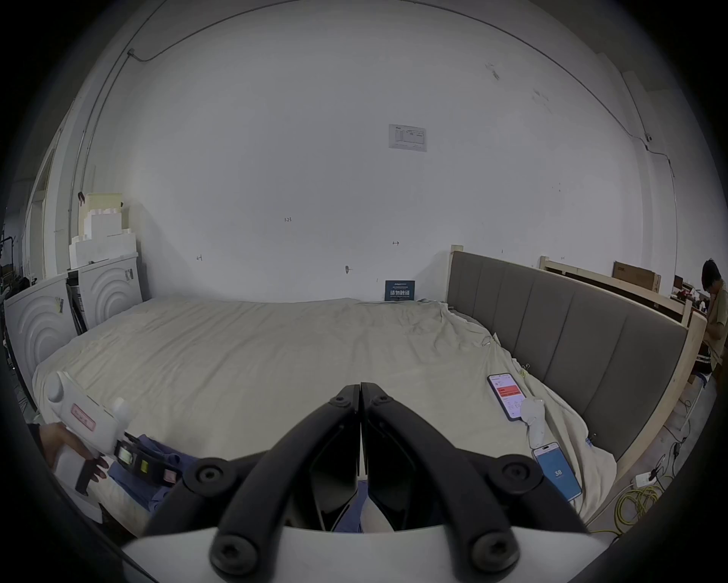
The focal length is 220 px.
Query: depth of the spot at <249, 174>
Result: approx. 1.026 m
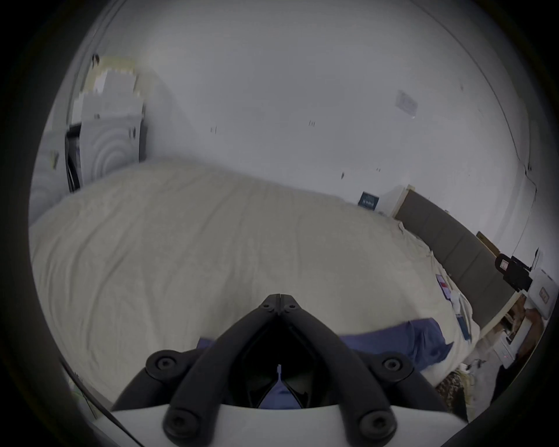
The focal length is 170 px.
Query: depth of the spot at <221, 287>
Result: approx. 0.323 m
